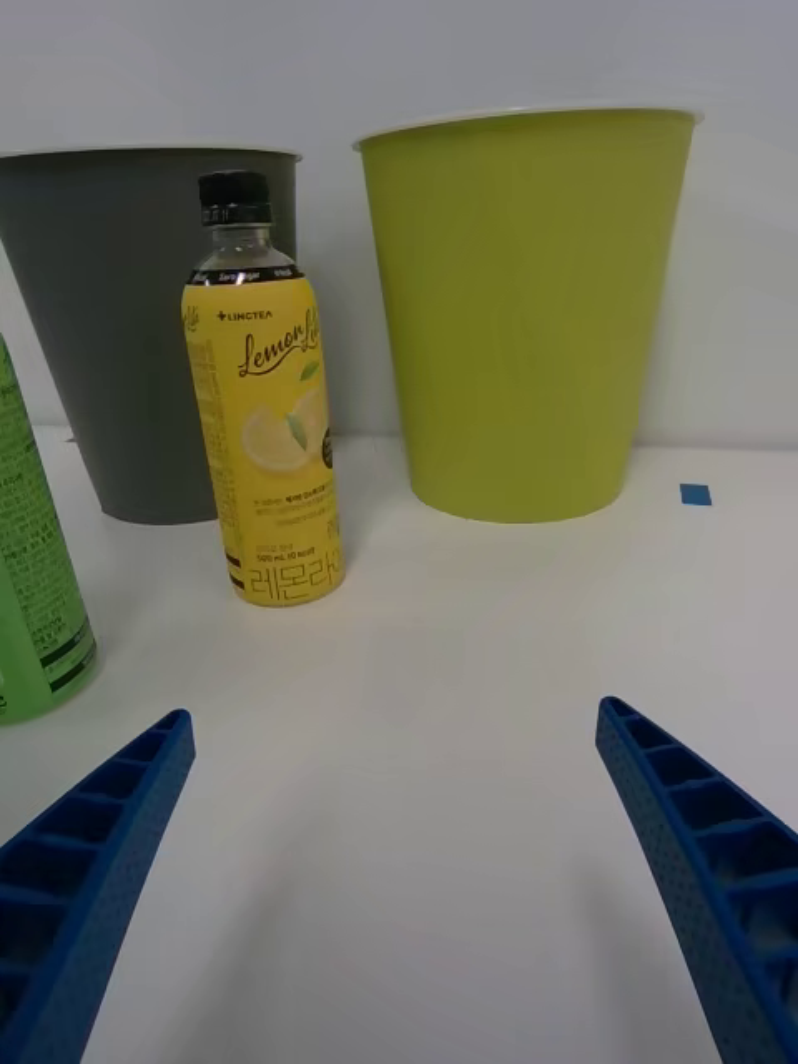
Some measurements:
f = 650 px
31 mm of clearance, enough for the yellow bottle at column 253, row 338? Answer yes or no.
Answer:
No.
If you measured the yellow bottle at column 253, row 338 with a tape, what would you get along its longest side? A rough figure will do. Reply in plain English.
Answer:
Maybe 204 mm.
